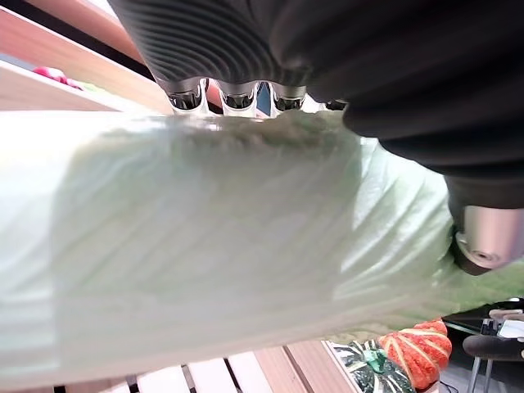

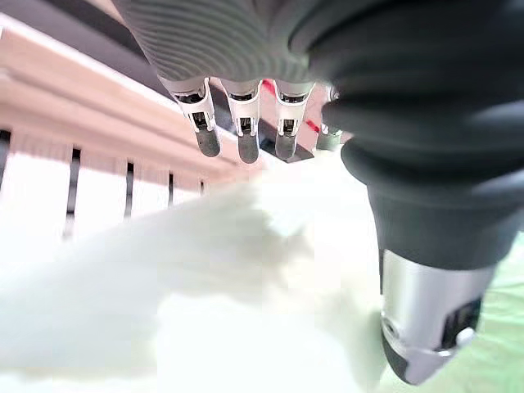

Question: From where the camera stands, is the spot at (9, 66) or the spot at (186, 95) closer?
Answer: the spot at (186, 95)

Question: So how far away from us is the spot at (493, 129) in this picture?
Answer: 5.0 cm

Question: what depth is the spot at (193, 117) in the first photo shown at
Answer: 10.0 cm

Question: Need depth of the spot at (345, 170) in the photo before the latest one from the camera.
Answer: 10.1 cm

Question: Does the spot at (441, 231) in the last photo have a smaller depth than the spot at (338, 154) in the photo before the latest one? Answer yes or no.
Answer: yes

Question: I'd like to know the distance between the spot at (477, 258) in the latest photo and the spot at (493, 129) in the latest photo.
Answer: 3.3 cm

